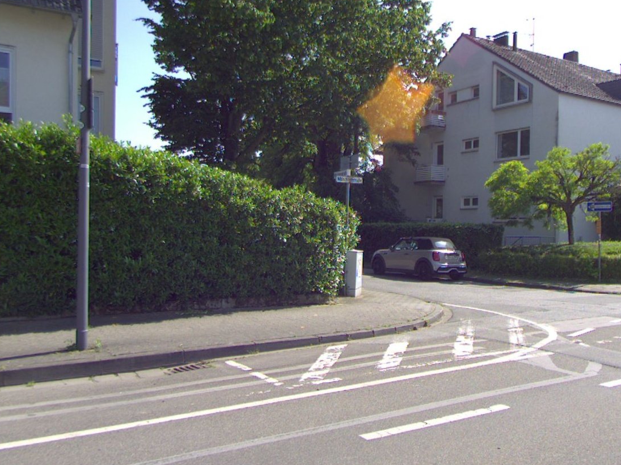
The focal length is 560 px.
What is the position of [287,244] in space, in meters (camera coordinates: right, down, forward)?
(-0.43, 0.23, 10.80)

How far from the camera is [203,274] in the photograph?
989 centimetres

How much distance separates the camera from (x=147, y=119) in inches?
870

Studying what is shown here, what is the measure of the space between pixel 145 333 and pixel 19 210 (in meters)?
2.62

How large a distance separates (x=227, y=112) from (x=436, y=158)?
16.3 meters

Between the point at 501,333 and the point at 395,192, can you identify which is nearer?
the point at 501,333

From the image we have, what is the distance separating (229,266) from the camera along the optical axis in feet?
33.2

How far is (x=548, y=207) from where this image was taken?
22.2 metres

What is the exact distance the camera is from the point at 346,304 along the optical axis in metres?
10.7

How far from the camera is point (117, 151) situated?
29.4 ft

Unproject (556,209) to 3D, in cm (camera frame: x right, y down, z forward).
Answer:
(1006, -89, 2260)

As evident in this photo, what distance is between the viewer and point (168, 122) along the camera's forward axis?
1863 cm

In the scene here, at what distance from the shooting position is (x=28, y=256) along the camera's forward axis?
8385mm

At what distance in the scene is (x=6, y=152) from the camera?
8.12 meters

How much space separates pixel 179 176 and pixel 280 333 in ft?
10.4

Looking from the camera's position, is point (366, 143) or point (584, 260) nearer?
point (584, 260)

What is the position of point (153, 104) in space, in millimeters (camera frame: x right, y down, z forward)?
(-5099, -3988, 18257)

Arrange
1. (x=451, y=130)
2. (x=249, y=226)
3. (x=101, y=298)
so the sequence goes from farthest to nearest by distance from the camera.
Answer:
(x=451, y=130), (x=249, y=226), (x=101, y=298)

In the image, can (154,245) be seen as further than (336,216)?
No

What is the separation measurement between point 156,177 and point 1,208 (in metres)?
2.26

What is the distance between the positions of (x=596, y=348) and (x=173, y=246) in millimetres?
6660

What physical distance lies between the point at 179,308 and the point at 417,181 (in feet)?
81.2

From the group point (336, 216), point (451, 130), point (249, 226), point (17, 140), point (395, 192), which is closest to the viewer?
point (17, 140)
